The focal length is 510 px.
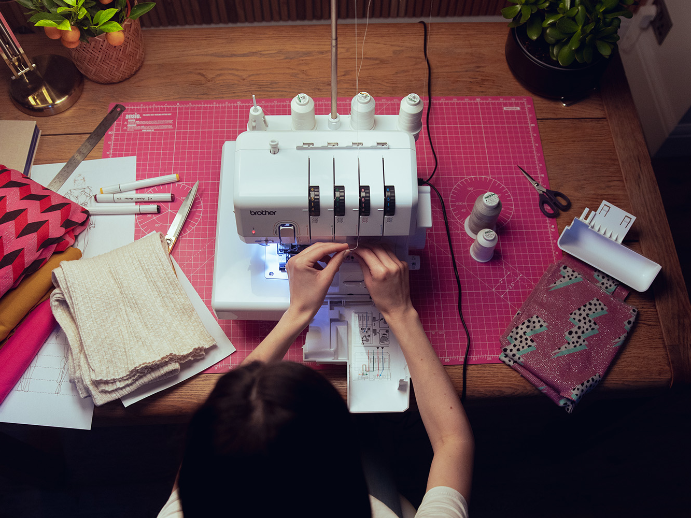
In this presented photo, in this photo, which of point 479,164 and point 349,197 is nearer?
point 349,197

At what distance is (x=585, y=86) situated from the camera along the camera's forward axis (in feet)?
5.42

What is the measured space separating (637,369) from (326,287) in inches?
34.4

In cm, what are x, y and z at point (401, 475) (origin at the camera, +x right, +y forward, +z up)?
(23, 206, -88)

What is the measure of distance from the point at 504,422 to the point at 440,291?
3.24 feet

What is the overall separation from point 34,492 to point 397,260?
1793 mm

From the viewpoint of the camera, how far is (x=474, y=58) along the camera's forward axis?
5.78 feet

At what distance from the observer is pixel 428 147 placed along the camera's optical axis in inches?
64.5

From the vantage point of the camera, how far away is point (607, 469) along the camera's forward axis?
6.88 feet

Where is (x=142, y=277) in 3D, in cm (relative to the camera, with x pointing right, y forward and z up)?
(-53, 134, -5)

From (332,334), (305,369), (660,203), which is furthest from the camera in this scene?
(660,203)

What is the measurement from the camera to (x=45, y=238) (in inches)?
53.0

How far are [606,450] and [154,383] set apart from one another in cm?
183

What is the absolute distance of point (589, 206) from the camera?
1560 mm

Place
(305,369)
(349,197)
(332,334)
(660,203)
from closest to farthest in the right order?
1. (305,369)
2. (349,197)
3. (332,334)
4. (660,203)

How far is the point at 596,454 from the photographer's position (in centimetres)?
212

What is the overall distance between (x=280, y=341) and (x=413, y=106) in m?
0.64

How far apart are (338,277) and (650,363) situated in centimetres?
88

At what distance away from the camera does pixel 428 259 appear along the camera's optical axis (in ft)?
4.88

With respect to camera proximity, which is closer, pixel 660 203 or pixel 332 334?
pixel 332 334

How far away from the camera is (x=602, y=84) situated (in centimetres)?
170

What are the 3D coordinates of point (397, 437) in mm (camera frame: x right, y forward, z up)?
(214, 2112, -739)
